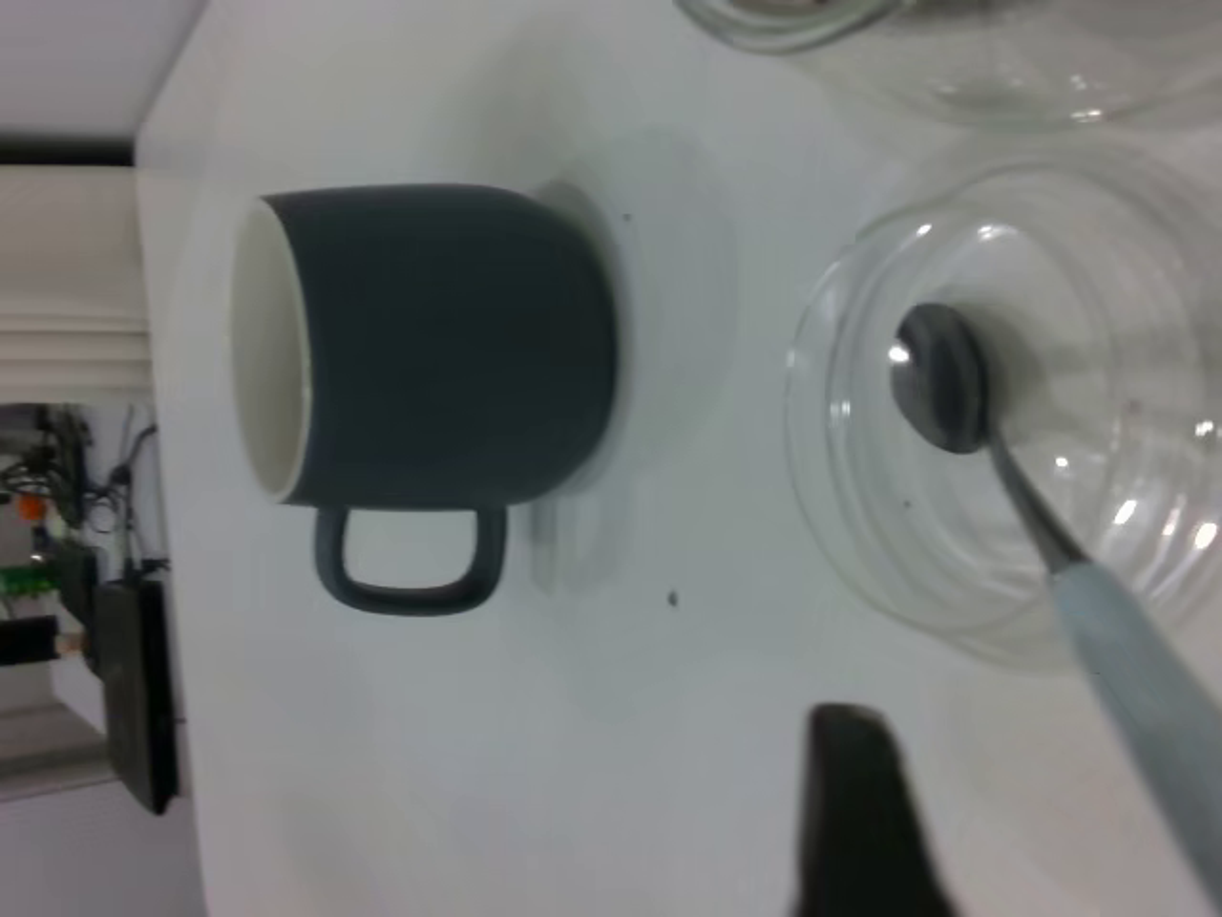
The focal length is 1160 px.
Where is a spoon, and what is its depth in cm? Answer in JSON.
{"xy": [940, 383], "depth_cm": 20.7}
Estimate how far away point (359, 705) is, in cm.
53.2
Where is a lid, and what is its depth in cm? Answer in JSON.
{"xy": [823, 438], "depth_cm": 24.9}
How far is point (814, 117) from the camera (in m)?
0.243
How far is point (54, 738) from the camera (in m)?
2.808
